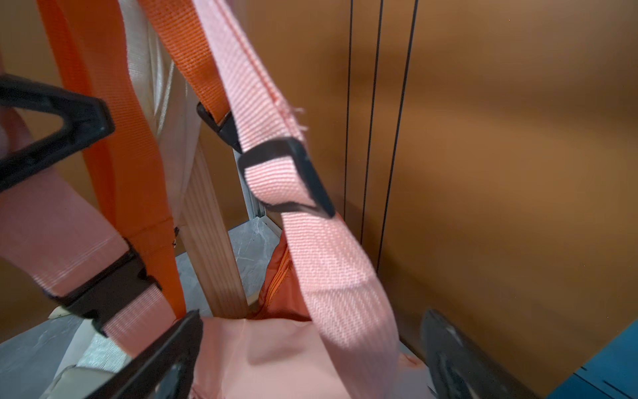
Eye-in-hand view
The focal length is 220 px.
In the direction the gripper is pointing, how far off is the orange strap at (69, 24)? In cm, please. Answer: Roughly 6.3 cm
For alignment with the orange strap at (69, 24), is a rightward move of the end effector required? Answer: No
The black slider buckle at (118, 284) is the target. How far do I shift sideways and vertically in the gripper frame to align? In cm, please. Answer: 12.4 cm to the left and 2.3 cm down
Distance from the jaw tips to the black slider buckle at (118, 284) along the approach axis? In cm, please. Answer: Roughly 3.9 cm
